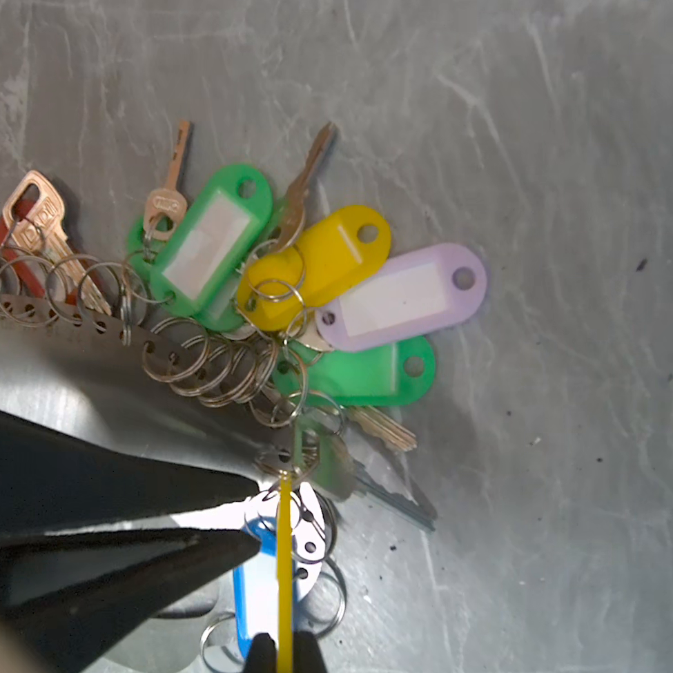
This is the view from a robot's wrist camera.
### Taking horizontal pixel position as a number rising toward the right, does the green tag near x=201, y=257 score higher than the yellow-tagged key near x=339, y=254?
no

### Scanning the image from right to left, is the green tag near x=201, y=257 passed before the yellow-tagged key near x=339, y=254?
no

